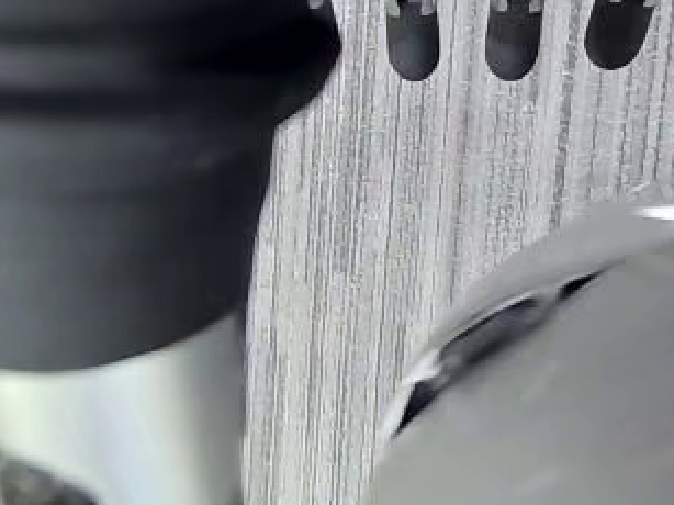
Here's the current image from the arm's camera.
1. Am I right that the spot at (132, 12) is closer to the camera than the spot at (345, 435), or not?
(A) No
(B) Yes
(B) Yes
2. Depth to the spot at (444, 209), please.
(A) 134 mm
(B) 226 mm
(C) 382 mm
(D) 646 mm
(D) 646 mm
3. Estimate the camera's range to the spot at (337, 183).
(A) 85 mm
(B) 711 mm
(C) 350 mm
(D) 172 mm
(B) 711 mm
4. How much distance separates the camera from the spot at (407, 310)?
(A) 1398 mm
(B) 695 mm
(B) 695 mm
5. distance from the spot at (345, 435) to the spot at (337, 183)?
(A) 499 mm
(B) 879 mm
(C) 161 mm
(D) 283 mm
(D) 283 mm
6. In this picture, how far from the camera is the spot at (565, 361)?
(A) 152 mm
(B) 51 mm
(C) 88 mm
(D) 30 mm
(A) 152 mm
